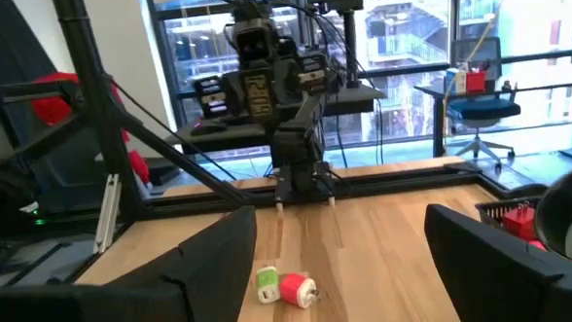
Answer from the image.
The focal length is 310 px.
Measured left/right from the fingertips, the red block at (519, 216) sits 26.2 cm to the right.
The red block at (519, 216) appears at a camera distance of 42.0 cm.
